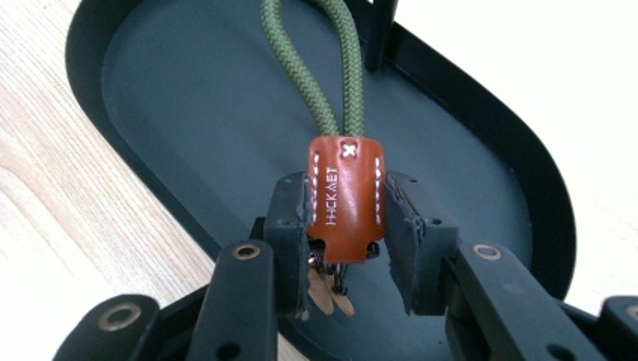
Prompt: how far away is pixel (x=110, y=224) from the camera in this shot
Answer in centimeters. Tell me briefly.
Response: Seen from the camera, pixel (x=110, y=224) lies at a depth of 18.1 cm.

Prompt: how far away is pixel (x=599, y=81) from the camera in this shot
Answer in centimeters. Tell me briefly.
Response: Seen from the camera, pixel (x=599, y=81) lies at a depth of 20.1 cm.

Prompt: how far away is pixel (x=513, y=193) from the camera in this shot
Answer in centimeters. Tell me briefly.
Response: Seen from the camera, pixel (x=513, y=193) lies at a depth of 17.9 cm.

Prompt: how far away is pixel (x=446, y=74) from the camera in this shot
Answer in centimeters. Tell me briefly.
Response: Seen from the camera, pixel (x=446, y=74) lies at a depth of 17.8 cm.

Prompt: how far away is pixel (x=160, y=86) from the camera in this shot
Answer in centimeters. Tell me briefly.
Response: Seen from the camera, pixel (x=160, y=86) lies at a depth of 20.6 cm.

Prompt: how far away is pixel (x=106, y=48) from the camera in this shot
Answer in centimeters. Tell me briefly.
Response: Seen from the camera, pixel (x=106, y=48) lies at a depth of 21.1 cm.

